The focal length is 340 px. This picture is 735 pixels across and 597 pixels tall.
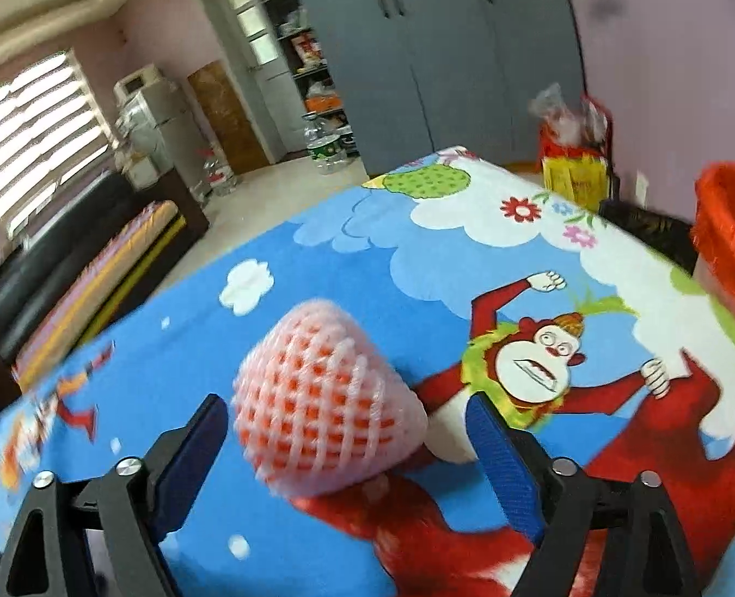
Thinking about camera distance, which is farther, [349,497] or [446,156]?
[446,156]

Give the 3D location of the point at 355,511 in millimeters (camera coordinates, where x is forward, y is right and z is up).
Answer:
(139, -4, -103)

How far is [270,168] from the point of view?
2.867m

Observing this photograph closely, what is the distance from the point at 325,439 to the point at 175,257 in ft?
7.159

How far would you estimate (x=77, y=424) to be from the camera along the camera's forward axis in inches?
9.39

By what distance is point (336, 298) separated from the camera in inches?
10.10

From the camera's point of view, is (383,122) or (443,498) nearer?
(443,498)

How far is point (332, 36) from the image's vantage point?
1.224 m

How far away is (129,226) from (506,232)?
2.341m

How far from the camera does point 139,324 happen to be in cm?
33.5

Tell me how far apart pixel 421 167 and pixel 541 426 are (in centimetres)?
33.1

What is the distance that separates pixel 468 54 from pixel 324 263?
1.440 metres

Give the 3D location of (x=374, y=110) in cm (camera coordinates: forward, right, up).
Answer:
(148.3, 4.8, 93.6)

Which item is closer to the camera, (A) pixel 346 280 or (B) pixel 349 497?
(B) pixel 349 497

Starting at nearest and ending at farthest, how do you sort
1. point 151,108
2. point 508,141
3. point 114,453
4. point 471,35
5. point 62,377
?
point 114,453 < point 62,377 < point 471,35 < point 508,141 < point 151,108

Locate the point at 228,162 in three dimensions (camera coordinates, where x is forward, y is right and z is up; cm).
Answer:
(299.9, -138.7, 139.0)

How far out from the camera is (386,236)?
296 mm

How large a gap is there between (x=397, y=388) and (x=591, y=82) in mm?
1593

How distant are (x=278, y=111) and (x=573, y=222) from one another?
10.396 ft

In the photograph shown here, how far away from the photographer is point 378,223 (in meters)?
0.317

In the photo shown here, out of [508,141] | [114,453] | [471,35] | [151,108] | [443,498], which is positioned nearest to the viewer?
[443,498]

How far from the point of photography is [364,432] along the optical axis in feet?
0.391

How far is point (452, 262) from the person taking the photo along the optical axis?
0.807ft
